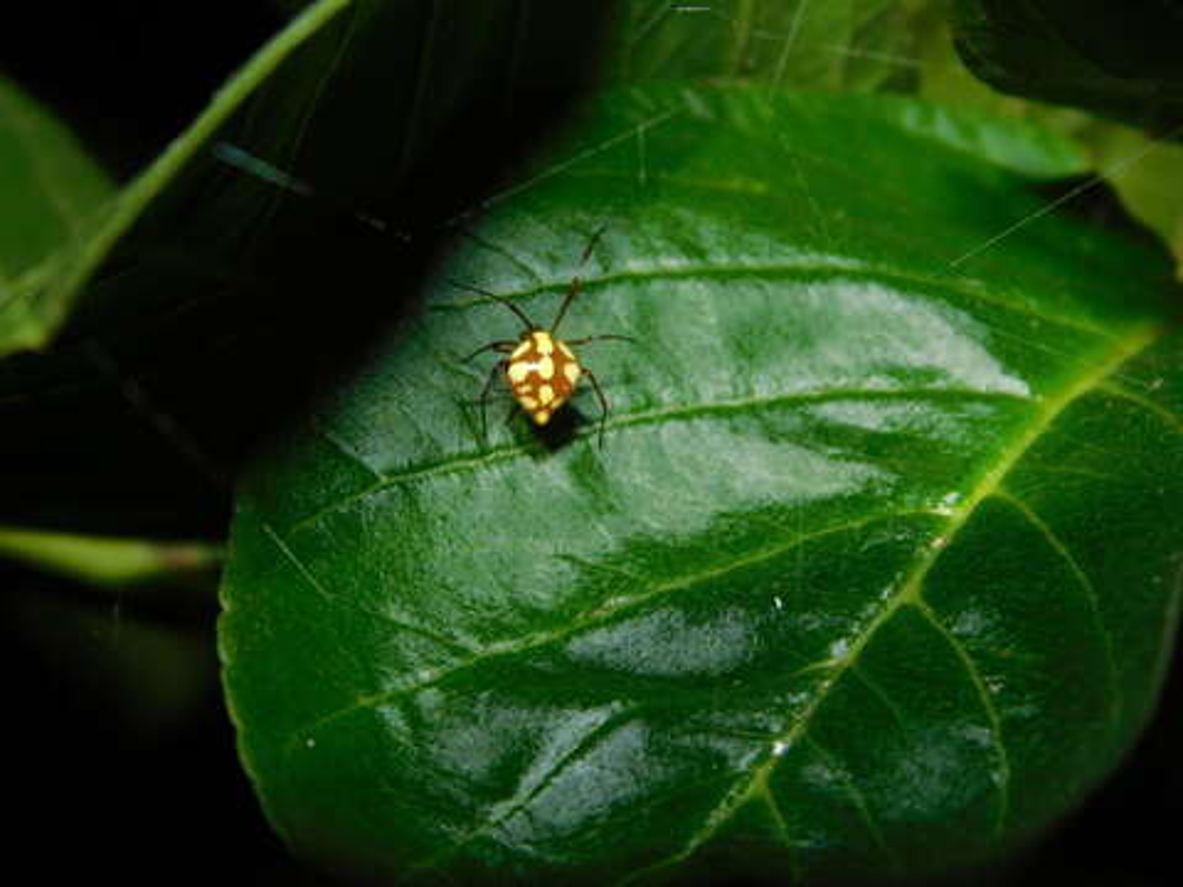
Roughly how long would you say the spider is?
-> 1.6 cm.
